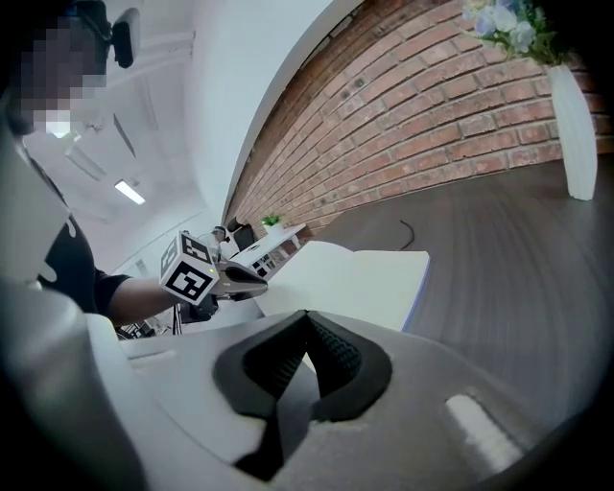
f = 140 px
what depth is the spot at column 317, row 194 at
Reply in plain English.

Depth: 0.791m.

the spot at column 202, row 205 further from lens than the spot at column 389, row 153

Yes

Has the spot at column 391, row 228 got more than 0.7m of space between it and the camera?

No

Report the depth value at the spot at column 216, row 132. Reply in plain English.

The depth is 0.956m.

